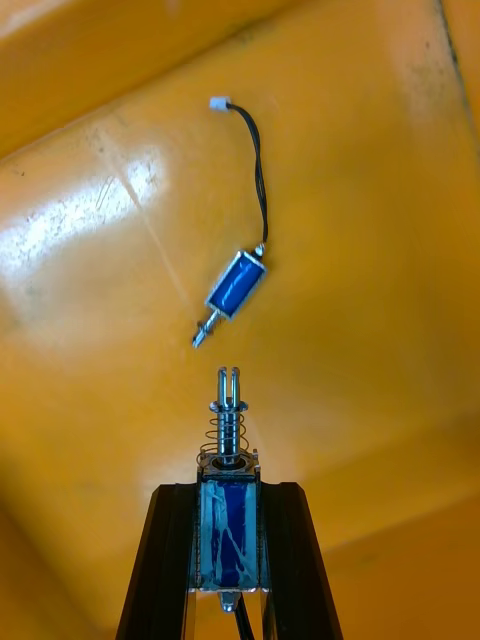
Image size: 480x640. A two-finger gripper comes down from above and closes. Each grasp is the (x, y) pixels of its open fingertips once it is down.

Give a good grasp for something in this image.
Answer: [[202, 259], [267, 304]]

